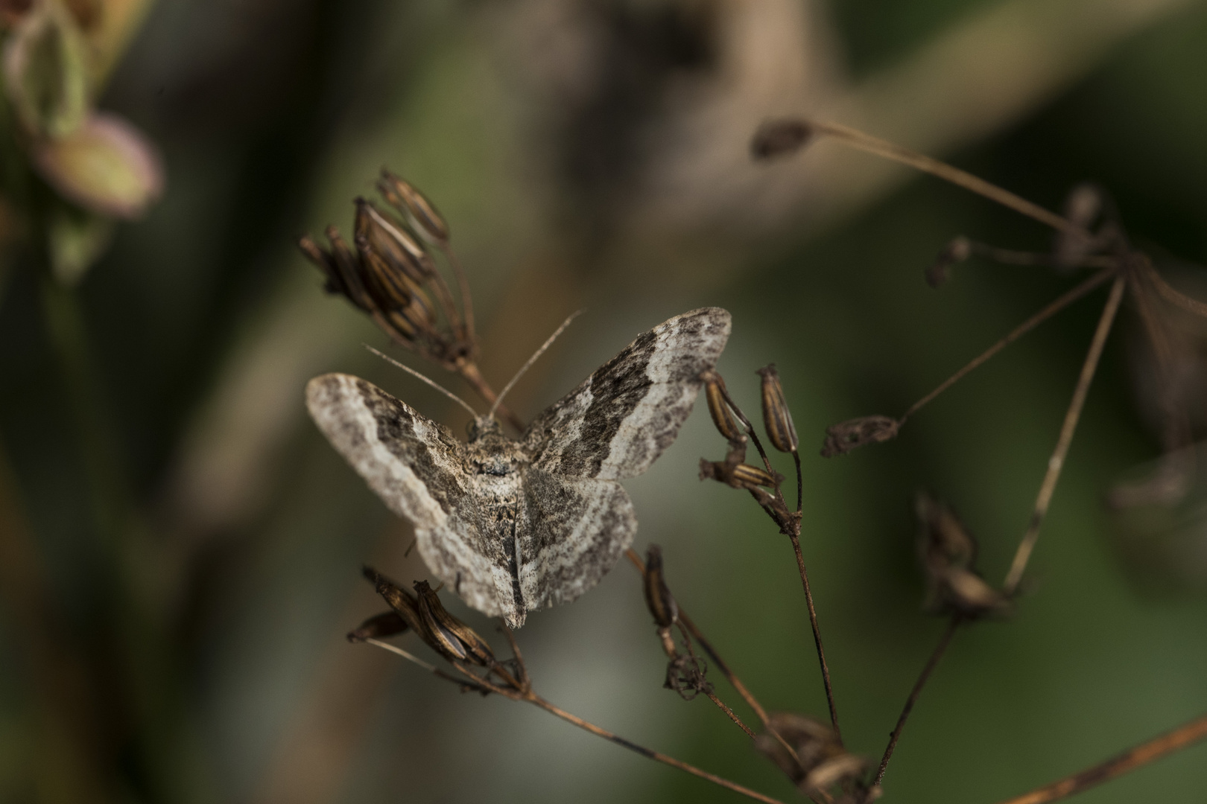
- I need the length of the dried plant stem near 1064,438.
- 0.019m.
